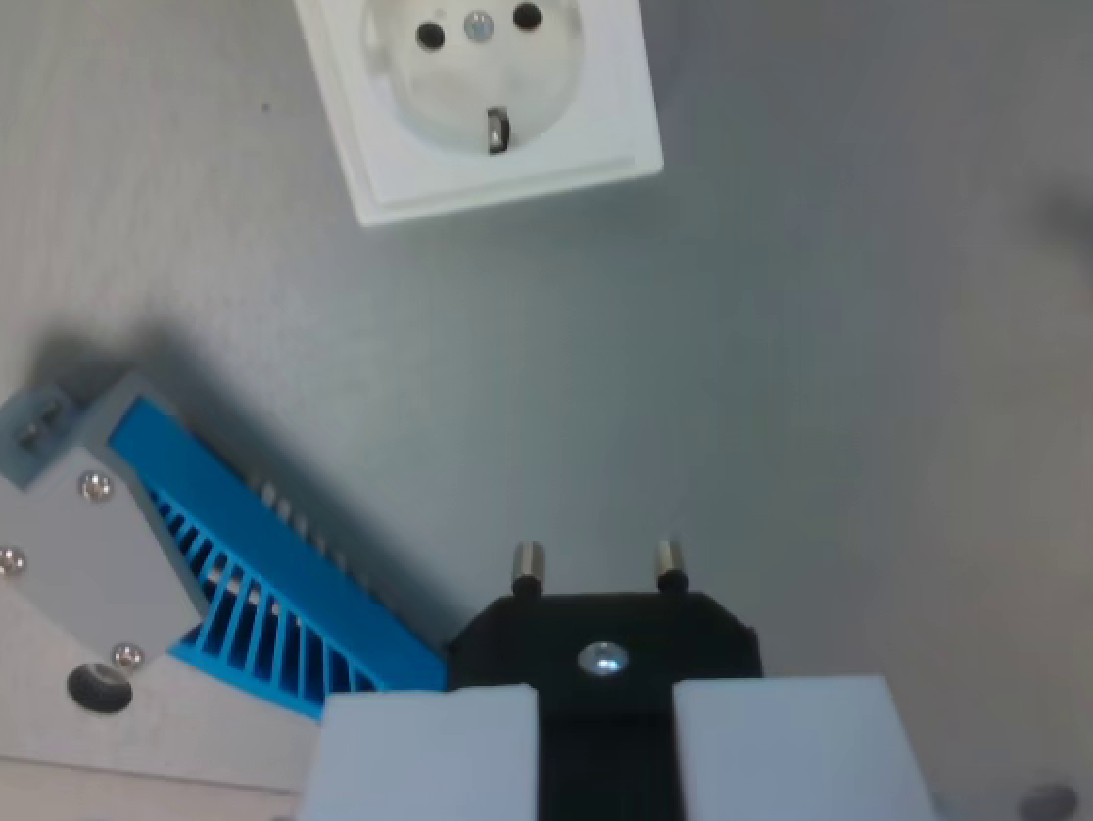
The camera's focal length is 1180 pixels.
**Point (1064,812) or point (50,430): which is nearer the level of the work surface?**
point (1064,812)

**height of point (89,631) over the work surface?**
4.1 centimeters

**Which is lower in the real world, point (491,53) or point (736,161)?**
point (736,161)

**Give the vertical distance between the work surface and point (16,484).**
4.0 centimeters

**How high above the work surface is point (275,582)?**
3.2 centimeters

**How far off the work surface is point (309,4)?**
5.0 centimeters

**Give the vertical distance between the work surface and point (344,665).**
2.2 centimeters

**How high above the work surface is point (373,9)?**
4.8 centimeters

